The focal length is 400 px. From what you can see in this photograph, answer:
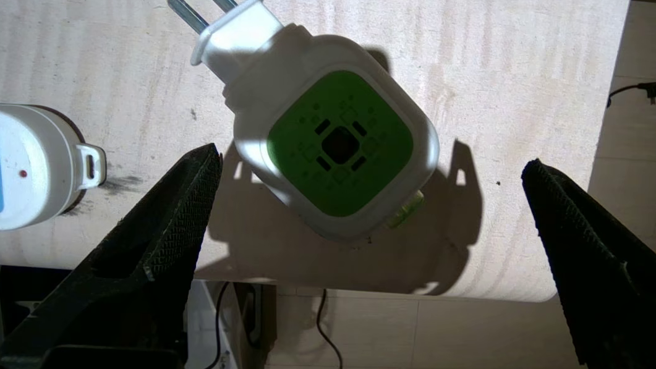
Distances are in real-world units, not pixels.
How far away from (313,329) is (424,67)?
1.068 m

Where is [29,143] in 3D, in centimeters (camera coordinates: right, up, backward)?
(-12.7, 1.8, -17.2)

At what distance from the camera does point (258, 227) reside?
216mm

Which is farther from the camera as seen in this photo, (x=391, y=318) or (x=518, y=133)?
(x=391, y=318)

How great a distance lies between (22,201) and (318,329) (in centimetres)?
106.2

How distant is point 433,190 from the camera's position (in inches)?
8.40

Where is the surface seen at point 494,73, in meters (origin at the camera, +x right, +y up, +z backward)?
(0.084, 0.056, -0.200)

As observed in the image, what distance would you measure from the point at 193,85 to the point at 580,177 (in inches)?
8.19

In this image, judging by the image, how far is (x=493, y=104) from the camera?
0.203 metres

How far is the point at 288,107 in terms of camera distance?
11.8 cm

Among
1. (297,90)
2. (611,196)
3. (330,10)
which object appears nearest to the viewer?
(297,90)

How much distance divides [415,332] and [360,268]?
3.404 ft

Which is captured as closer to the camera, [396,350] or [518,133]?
[518,133]

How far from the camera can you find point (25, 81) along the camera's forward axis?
0.646 ft

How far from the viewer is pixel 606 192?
106.7 centimetres

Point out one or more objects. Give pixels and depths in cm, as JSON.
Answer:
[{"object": "white power strip", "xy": [0, 167], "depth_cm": 17.4}]

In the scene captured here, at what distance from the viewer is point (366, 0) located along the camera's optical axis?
192 millimetres

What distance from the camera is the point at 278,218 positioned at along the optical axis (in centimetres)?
21.5
